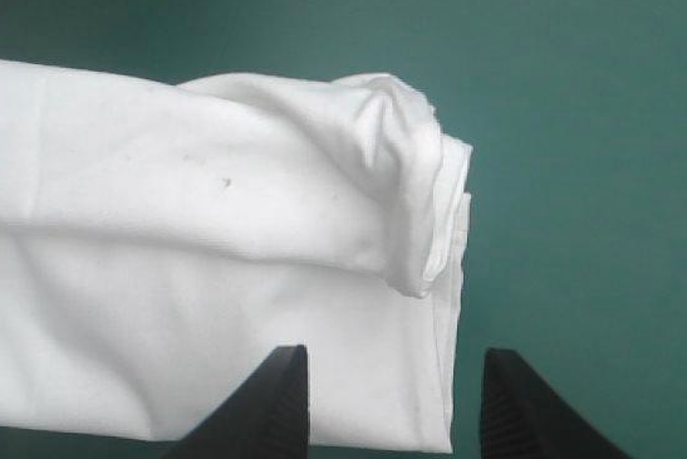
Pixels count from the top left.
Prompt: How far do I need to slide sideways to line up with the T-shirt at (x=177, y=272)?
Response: left: 0.078 meters

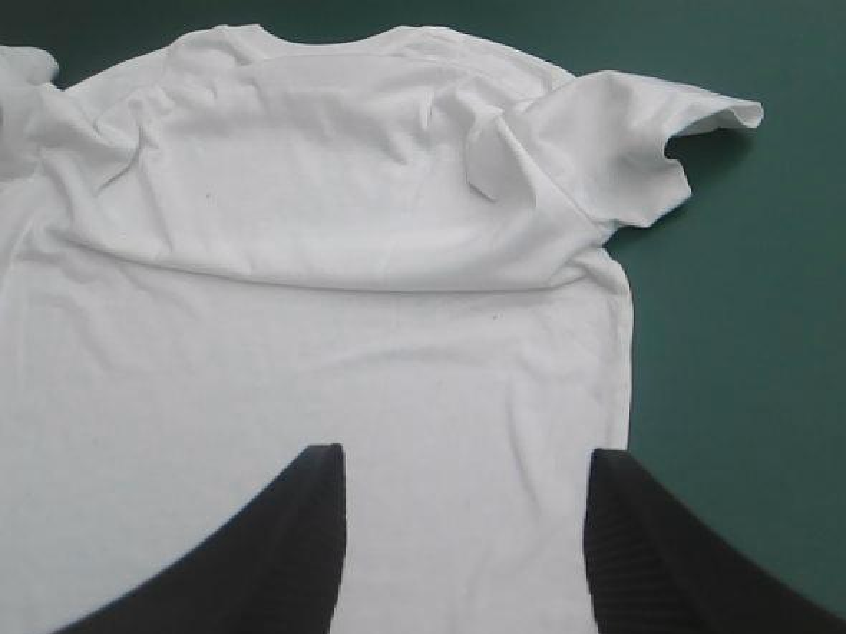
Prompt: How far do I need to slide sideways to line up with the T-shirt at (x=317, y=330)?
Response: left: 0.100 meters

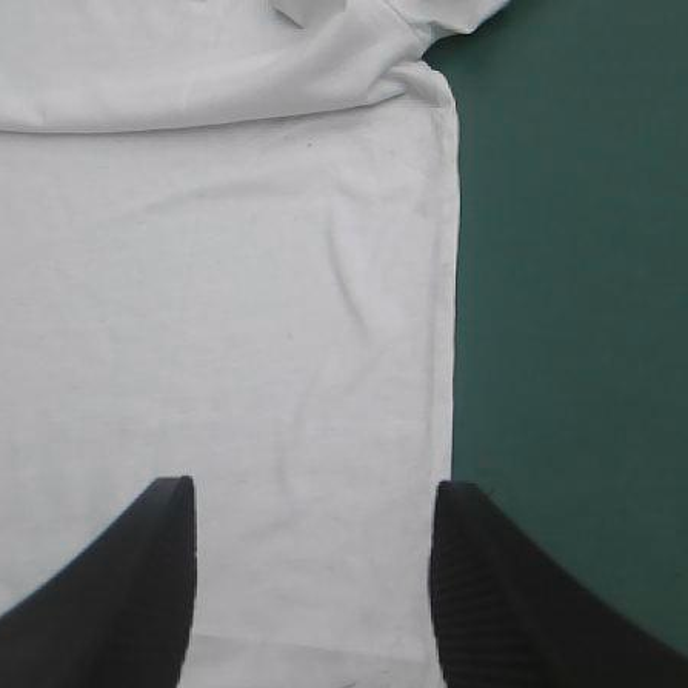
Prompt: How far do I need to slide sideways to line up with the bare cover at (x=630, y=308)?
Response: right: 0.163 meters

